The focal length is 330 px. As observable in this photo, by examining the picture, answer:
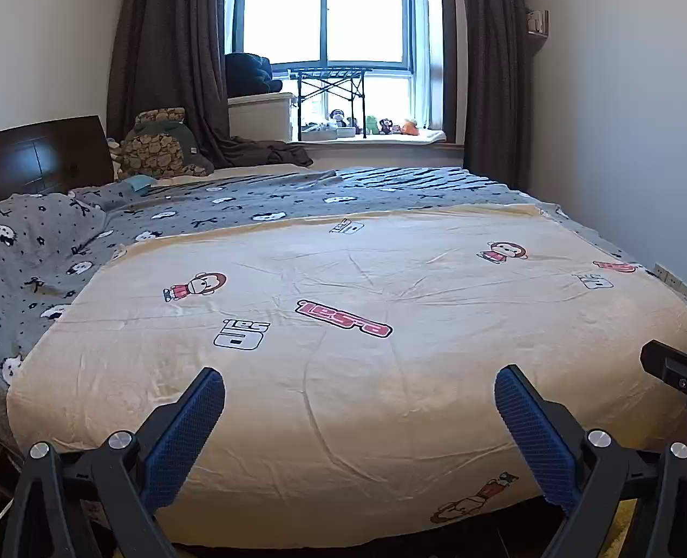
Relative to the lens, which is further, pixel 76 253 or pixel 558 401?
pixel 76 253

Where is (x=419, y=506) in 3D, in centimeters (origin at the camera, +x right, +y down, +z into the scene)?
(8.2, 26.1, 31.0)

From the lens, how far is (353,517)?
0.30 metres

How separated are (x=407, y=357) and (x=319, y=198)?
0.73m

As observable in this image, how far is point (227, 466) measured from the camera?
278 millimetres

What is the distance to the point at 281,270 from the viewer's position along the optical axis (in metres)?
0.59

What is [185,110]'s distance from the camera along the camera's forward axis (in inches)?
62.10

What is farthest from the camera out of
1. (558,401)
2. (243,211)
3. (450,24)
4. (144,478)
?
(450,24)

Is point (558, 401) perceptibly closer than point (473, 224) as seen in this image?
Yes

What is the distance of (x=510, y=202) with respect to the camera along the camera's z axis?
3.001 ft

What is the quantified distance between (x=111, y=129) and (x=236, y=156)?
85.8 cm

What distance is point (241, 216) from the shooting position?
2.936 ft

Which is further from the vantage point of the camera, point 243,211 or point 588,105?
point 588,105

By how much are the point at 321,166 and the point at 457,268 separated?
149.2 centimetres

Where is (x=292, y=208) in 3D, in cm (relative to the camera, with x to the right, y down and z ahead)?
(-14.7, -20.1, 92.9)

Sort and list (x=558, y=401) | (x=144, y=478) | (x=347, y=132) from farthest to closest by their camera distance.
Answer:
(x=347, y=132) > (x=558, y=401) > (x=144, y=478)

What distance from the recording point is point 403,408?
0.31m

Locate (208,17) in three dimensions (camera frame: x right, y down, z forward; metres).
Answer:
(-0.766, -1.415, 1.293)

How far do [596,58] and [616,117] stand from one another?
1.176ft

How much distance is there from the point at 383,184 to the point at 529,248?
2.327ft

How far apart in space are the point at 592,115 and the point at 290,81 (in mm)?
1958

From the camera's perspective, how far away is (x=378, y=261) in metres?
0.60

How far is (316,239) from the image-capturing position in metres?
0.71
